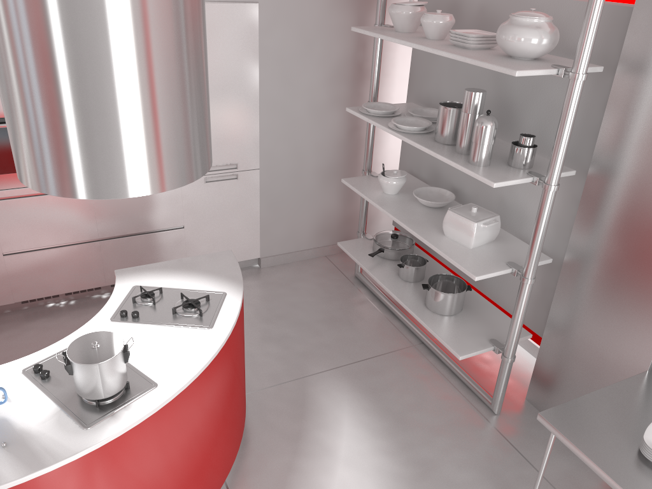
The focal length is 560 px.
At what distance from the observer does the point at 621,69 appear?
2515mm

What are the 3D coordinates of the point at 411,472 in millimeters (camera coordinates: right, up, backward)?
(437, -1170, -2903)

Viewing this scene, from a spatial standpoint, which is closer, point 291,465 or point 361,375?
point 291,465

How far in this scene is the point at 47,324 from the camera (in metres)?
3.86

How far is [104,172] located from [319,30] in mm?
2767

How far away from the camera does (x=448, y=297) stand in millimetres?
3389

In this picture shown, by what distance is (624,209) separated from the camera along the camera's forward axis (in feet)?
8.59

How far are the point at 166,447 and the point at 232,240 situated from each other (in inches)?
97.1

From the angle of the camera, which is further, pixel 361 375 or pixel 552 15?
pixel 361 375

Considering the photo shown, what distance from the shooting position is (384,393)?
11.2ft

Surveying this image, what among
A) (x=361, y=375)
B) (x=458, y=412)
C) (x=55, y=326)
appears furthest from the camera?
(x=55, y=326)

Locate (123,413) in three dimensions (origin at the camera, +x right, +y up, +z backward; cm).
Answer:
(-71, -59, -198)

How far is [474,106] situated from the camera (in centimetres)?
287

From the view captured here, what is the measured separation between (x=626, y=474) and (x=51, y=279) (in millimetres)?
3608

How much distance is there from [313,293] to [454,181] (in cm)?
138

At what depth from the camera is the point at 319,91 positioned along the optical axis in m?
4.24

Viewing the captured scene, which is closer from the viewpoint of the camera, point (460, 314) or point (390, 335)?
point (460, 314)

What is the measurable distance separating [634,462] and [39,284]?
12.1 feet

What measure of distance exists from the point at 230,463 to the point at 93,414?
0.97 m

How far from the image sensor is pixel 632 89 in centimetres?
249

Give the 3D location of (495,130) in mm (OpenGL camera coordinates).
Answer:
(825, 554, -2754)

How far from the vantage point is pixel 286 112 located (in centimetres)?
419

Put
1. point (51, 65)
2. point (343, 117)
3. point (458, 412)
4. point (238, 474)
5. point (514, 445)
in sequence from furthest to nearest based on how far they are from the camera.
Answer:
point (343, 117)
point (458, 412)
point (514, 445)
point (238, 474)
point (51, 65)
